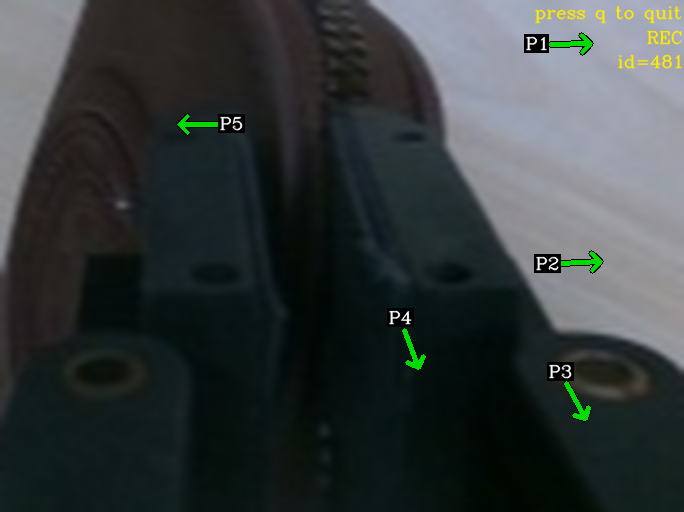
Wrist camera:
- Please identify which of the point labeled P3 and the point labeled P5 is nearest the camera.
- the point labeled P3
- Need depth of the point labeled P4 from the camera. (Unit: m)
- 0.081 metres
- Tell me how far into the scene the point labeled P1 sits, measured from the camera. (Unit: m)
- 0.252 metres
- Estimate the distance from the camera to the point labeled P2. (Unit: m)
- 0.263 metres
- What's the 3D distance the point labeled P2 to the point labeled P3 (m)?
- 0.197 metres
